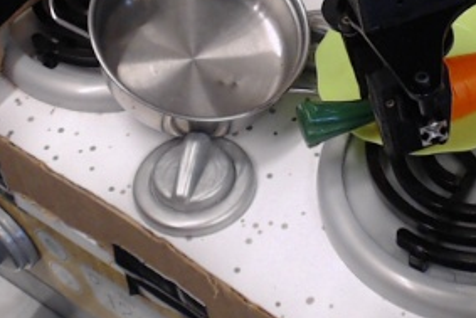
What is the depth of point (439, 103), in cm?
38.4
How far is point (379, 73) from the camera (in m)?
0.438
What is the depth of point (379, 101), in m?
0.377
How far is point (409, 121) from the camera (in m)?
0.386
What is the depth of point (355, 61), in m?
0.429
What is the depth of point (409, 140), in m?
0.408
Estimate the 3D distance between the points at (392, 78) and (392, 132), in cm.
2.3
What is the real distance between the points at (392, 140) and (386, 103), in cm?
2.5
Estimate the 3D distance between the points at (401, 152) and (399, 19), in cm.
5.8
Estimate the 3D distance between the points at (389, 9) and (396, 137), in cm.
5.3
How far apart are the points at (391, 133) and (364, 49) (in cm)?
4.9
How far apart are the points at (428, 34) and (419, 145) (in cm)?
6.0
